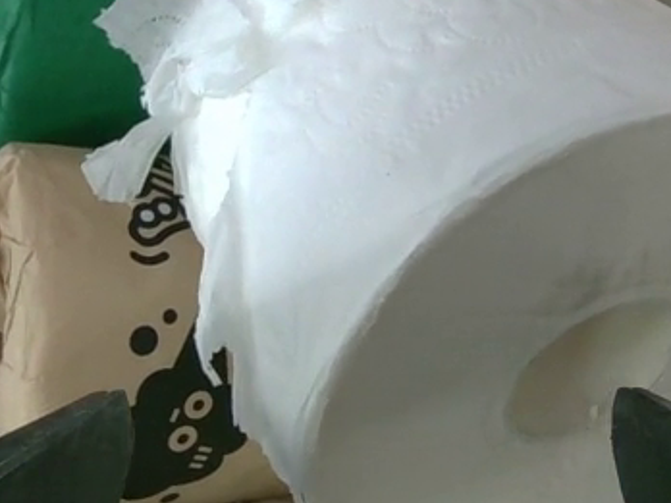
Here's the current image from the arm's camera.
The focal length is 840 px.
<question>How far off is the spot at pixel [477, 288] from whoever took this picture? Answer in a sentence.</question>
<answer>From the lens, the spot at pixel [477, 288] is about 0.121 metres away.</answer>
<question>From this vantage point, how far off is the spot at pixel [322, 336]? Answer in a sentence.</question>
<answer>Along the camera's viewing axis, the spot at pixel [322, 336] is 0.122 metres out.</answer>
<question>quick check: the spot at pixel [502, 8] or the spot at pixel [199, 494] closer to cam? Answer in a sentence.</question>
<answer>Of the spot at pixel [502, 8] and the spot at pixel [199, 494], the lower depth value goes to the spot at pixel [502, 8].</answer>
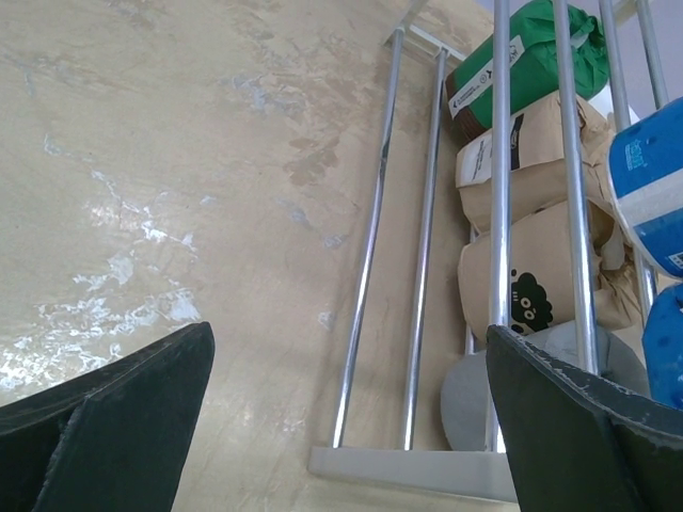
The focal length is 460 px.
<question>How far off is the spot at pixel [82, 329] from whoever took this picture? Answer in a sentence.</question>
<answer>From the lens, the spot at pixel [82, 329] is about 0.302 metres away.</answer>
<question>From this vantage point, how far off is the spot at pixel [458, 402]? Answer in a sentence.</question>
<answer>Along the camera's viewing axis, the spot at pixel [458, 402] is 0.351 metres out.</answer>
<question>quick check: the spot at pixel [35, 460] or the spot at pixel [281, 274] closer to cam? Answer in a sentence.</question>
<answer>Of the spot at pixel [35, 460] and the spot at pixel [281, 274], the lower depth value goes to the spot at pixel [35, 460].</answer>
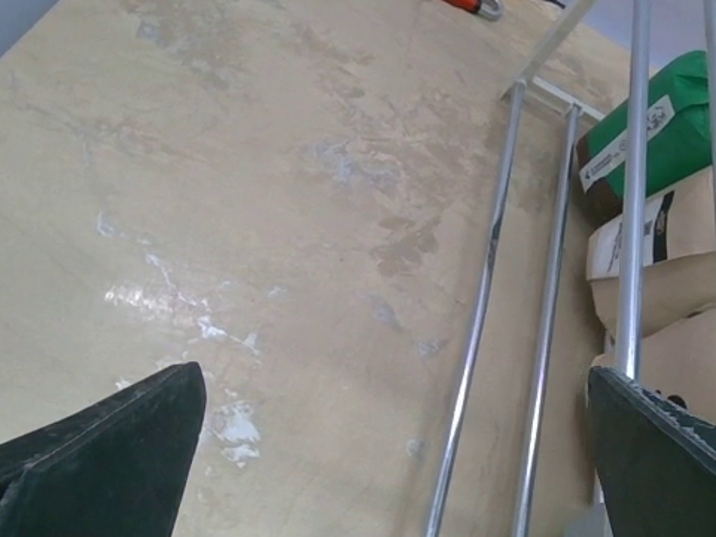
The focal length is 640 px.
<question>How far off is the spot at pixel [679, 241] from whoever took this picture? Answer in a sentence.</question>
<answer>From the lens, the spot at pixel [679, 241] is about 0.396 metres away.</answer>
<question>From this vantage point, how far off is the spot at pixel [112, 435]? Answer in a sentence.</question>
<answer>Along the camera's viewing axis, the spot at pixel [112, 435] is 0.109 metres out.</answer>
<question>quick check: the spot at pixel [628, 332] or the spot at pixel [87, 51] closer to cam? Answer in a sentence.</question>
<answer>Of the spot at pixel [628, 332] and the spot at pixel [87, 51], the lower depth value goes to the spot at pixel [628, 332].</answer>
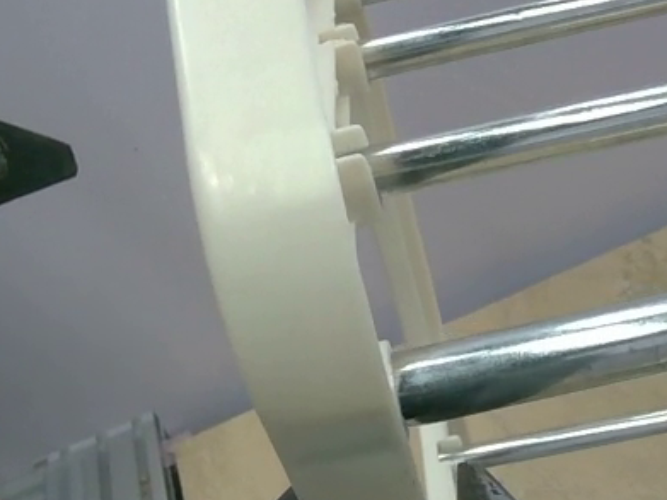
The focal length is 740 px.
<question>How far off is the spot at pixel [147, 191] from whoever took this picture? Answer in a sentence.</question>
<answer>From the lens, the spot at pixel [147, 191] is about 0.523 metres away.</answer>
<question>From this vantage point, how far off is the spot at pixel [570, 197]? Answer in a sentence.</question>
<answer>Along the camera's viewing axis, the spot at pixel [570, 197] is 0.624 metres out.</answer>
<question>quick check: the spot at pixel [440, 166] or the spot at pixel [437, 98] closer to cam? Answer in a sentence.</question>
<answer>Of the spot at pixel [440, 166] and the spot at pixel [437, 98], the lower depth value goes to the spot at pixel [440, 166].</answer>
